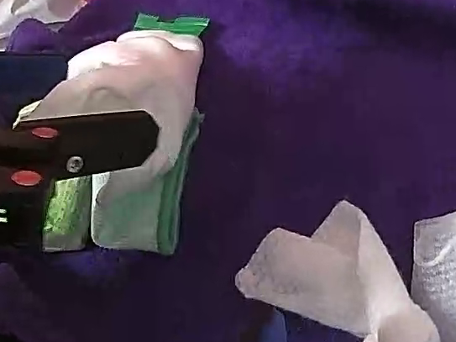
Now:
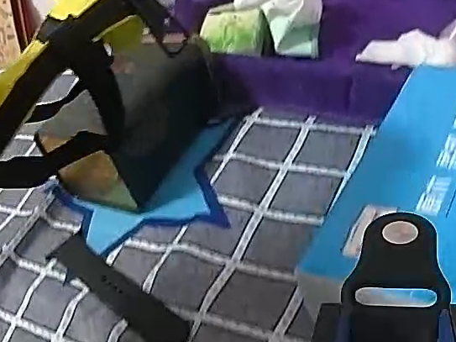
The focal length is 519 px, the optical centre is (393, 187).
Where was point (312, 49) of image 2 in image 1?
[166, 237]
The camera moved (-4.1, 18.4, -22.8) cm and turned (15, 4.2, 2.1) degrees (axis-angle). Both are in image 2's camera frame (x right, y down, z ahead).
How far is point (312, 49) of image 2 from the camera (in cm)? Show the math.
Same point in image 1: (166, 237)
Lens distortion: too large to triangulate
Depth by eye ≈ 40.0 cm
